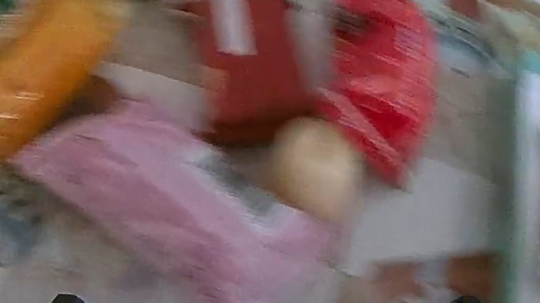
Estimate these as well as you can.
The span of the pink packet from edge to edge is 5 centimeters.
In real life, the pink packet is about 10 centimeters long.
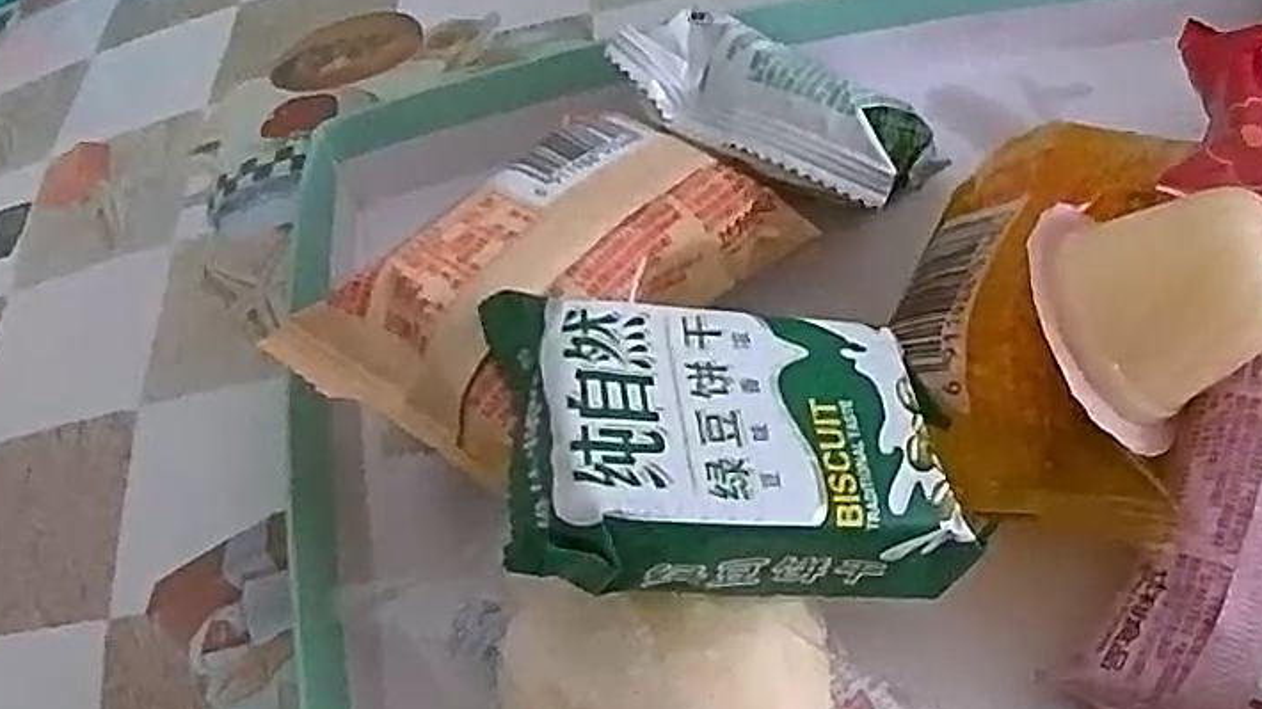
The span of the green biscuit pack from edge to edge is 4 centimeters.
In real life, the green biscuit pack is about 6 centimeters long.
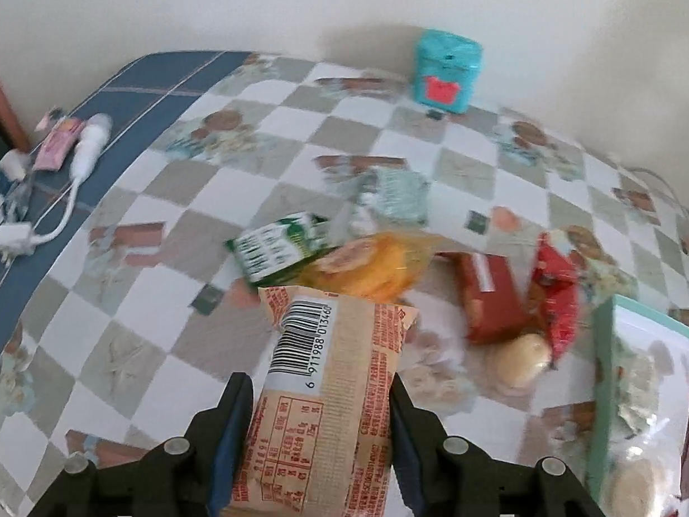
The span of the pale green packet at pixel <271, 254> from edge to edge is 5 centimeters.
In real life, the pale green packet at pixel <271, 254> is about 7 centimeters long.
